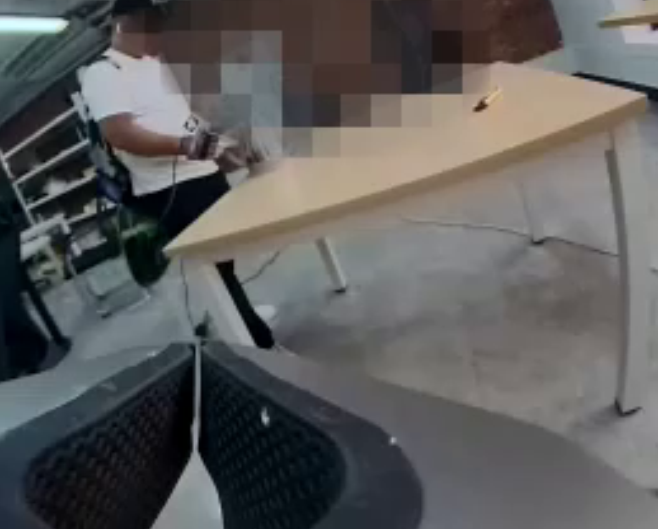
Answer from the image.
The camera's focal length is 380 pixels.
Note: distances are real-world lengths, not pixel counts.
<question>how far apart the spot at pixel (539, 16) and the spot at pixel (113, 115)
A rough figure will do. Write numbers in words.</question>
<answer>three hundred seventy-five centimetres</answer>
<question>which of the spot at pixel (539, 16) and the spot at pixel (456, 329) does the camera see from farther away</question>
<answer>the spot at pixel (539, 16)</answer>
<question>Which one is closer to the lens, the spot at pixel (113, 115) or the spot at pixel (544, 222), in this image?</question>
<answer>the spot at pixel (113, 115)</answer>
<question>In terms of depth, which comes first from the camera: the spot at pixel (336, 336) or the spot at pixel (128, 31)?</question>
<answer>the spot at pixel (128, 31)</answer>
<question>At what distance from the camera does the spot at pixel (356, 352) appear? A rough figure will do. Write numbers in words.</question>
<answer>one hundred fifty-nine centimetres</answer>
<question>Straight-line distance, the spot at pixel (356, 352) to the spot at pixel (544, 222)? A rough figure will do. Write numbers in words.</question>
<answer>ninety-eight centimetres</answer>
